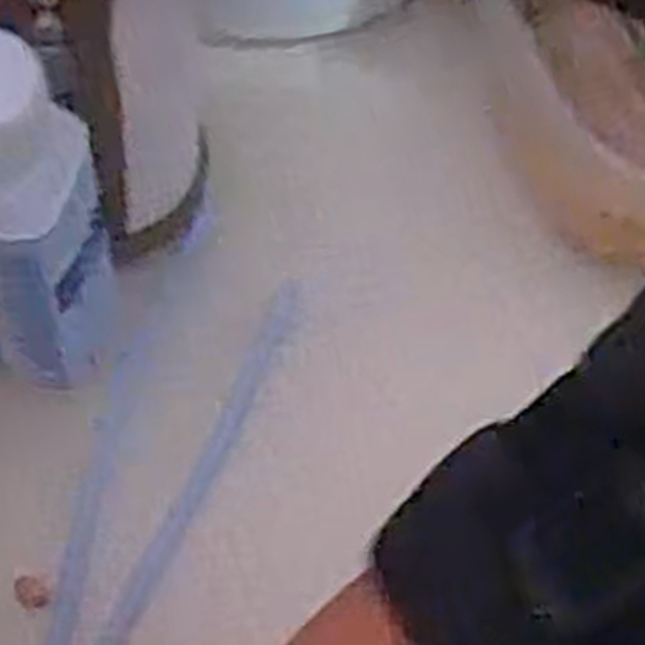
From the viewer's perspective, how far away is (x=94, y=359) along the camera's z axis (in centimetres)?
47.3

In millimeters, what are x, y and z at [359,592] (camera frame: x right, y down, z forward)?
(9, 65, 322)

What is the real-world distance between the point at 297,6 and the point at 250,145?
2.58 inches

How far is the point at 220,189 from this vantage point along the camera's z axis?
513 millimetres

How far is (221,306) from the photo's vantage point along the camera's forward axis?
500mm

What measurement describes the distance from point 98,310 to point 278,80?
0.128 metres

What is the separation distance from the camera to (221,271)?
1.649 ft

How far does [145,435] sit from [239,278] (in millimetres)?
71

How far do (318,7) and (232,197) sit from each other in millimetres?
94

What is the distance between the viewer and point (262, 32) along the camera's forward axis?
1.826 feet

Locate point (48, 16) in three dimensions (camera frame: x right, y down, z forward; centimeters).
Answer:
(-8.0, -8.9, 40.2)

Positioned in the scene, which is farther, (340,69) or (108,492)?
(340,69)

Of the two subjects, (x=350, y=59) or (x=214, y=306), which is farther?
(x=350, y=59)

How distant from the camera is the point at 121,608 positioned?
44.3 cm

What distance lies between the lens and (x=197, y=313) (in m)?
0.496

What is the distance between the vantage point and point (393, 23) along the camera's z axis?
56.2 cm

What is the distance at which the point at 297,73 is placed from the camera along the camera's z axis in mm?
552

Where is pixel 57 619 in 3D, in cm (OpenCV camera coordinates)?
(-8.6, 9.6, 43.1)

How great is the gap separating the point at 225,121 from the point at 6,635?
0.698 ft

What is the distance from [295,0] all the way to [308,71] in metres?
0.028
